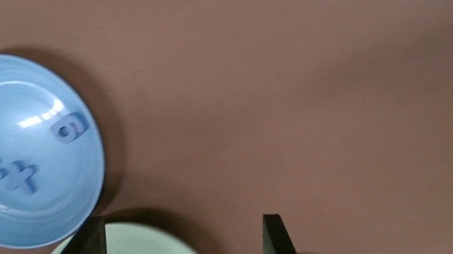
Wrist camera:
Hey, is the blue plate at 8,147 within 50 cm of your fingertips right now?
Yes
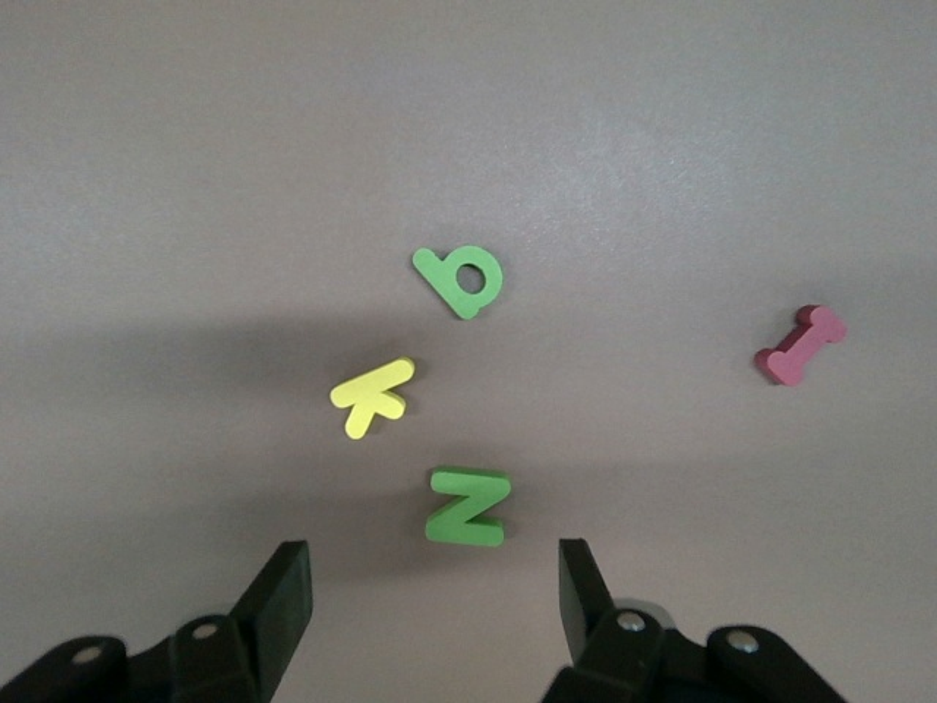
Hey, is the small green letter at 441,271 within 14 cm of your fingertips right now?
Yes
